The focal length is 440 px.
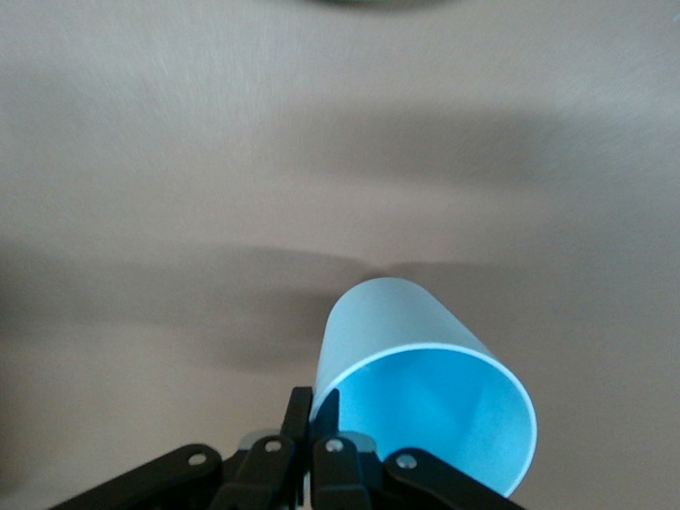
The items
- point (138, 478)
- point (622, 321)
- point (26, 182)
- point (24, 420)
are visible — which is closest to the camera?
point (138, 478)

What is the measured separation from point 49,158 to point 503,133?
227 mm

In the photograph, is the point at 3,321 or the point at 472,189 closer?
the point at 472,189

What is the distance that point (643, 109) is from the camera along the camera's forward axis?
0.207 meters

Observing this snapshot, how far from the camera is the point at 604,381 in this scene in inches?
10.18

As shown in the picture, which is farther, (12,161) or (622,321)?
(622,321)

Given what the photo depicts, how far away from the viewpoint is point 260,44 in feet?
0.658

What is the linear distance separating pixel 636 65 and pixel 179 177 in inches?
8.87

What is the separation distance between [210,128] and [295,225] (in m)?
0.064

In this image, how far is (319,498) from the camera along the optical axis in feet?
0.290

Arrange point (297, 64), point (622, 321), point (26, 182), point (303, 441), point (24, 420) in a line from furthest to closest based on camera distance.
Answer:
1. point (24, 420)
2. point (622, 321)
3. point (26, 182)
4. point (297, 64)
5. point (303, 441)

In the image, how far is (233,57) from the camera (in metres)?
0.203

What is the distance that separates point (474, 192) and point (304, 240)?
0.092 m

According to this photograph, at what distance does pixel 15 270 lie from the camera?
0.240m

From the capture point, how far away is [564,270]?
235mm

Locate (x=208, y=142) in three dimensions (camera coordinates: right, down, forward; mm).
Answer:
(-65, -55, 216)

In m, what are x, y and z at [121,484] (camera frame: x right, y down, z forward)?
(-0.051, 0.053, 0.099)

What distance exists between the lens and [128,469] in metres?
0.289

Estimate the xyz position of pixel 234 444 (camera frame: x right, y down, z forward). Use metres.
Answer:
(-0.069, 0.123, 0.279)

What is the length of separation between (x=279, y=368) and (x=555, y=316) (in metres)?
0.163

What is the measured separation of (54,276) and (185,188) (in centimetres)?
9.4

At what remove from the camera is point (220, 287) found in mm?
242

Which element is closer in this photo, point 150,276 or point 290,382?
point 150,276
